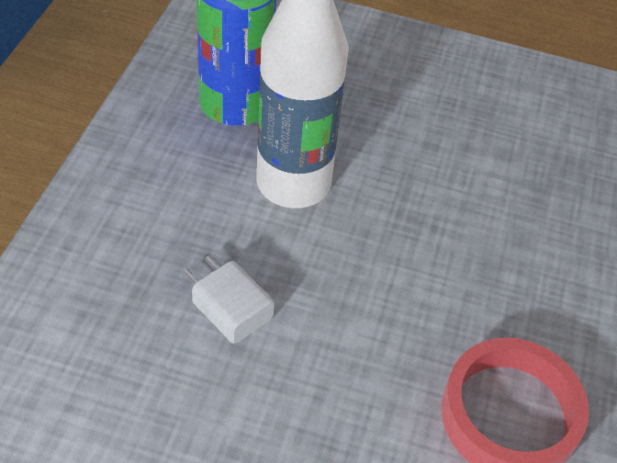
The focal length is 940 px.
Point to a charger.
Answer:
[231,299]

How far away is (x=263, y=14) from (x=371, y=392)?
28.8 centimetres

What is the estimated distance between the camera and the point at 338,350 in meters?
0.658

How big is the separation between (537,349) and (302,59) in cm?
25.3

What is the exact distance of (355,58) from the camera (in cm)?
85.2

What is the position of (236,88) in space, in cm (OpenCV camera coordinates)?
(-5.7, -11.3, 74.8)

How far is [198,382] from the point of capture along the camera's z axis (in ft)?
2.085

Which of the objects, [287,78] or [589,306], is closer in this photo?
[287,78]

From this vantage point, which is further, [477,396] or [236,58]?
[236,58]

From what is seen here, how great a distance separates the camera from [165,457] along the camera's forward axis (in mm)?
600

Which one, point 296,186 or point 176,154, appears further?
point 176,154

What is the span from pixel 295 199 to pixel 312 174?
0.098 ft

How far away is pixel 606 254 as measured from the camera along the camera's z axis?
28.68 inches

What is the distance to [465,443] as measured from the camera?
0.602 metres

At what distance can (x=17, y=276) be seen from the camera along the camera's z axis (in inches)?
26.74

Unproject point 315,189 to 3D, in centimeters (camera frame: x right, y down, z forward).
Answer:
(0.5, -3.2, 72.6)

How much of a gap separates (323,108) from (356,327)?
0.156 metres

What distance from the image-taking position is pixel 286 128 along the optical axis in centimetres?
67.0
